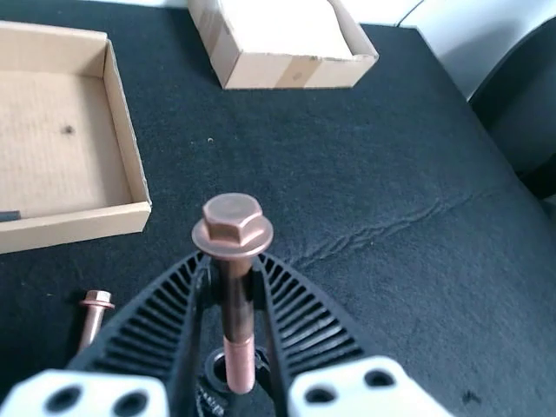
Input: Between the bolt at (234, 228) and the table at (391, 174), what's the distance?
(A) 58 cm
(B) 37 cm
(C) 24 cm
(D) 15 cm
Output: (B) 37 cm
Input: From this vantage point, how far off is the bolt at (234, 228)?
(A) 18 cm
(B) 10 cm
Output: (B) 10 cm
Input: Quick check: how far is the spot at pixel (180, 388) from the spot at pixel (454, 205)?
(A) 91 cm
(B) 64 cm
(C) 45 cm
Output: (C) 45 cm
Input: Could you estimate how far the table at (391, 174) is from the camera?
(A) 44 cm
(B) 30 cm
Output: (A) 44 cm
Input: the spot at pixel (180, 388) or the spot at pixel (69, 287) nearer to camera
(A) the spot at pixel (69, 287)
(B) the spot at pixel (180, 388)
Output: (B) the spot at pixel (180, 388)
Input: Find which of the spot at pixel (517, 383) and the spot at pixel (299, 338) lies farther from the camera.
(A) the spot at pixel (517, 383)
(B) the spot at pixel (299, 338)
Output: (A) the spot at pixel (517, 383)
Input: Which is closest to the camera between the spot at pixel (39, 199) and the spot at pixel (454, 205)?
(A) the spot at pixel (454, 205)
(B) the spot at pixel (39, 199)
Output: (B) the spot at pixel (39, 199)
